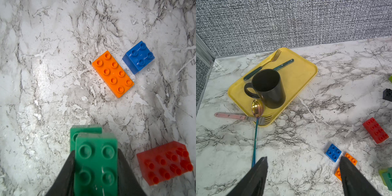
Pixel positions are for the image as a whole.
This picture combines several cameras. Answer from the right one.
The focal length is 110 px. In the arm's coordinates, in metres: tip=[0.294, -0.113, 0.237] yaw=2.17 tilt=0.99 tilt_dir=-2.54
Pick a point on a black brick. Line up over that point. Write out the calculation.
Black brick: pixel (389, 95)
Spot straight below the gripper: (302, 165)
Error right in the picture ≈ 0.286 m
Error up in the picture ≈ 0.188 m
Picture right, in the arm's axes = (cos(yaw), sin(yaw)) = (cos(2.17), sin(2.17)) = (-0.564, 0.826)
Picture up, in the arm's axes = (-sin(yaw), cos(yaw)) = (-0.826, -0.564)
Move = error right · picture right + error up · picture up = 0.286 · (-0.564, 0.826) + 0.188 · (-0.826, -0.564) = (-0.317, 0.130) m
Goal = tip + move = (0.294, -0.113) + (-0.317, 0.130) = (-0.023, 0.017) m
Length of the move = √((-0.317)² + 0.130²) = 0.343 m
Lined up before the move (within 0.02 m)? 0.343 ≥ 0.02, so no
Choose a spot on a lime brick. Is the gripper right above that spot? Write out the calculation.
Lime brick: pixel (384, 174)
Spot straight below the gripper: (302, 165)
Error right in the picture ≈ 0.188 m
Error up in the picture ≈ -0.017 m
Picture right, in the arm's axes = (cos(yaw), sin(yaw)) = (cos(2.17), sin(2.17)) = (-0.564, 0.826)
Picture up, in the arm's axes = (-sin(yaw), cos(yaw)) = (-0.826, -0.564)
Move = error right · picture right + error up · picture up = 0.188 · (-0.564, 0.826) + (-0.017) · (-0.826, -0.564) = (-0.092, 0.165) m
Goal = tip + move = (0.294, -0.113) + (-0.092, 0.165) = (0.202, 0.052) m
Length of the move = √((-0.092)² + 0.165²) = 0.189 m
Lined up (within 0.02 m)? 0.189 ≥ 0.02, so no
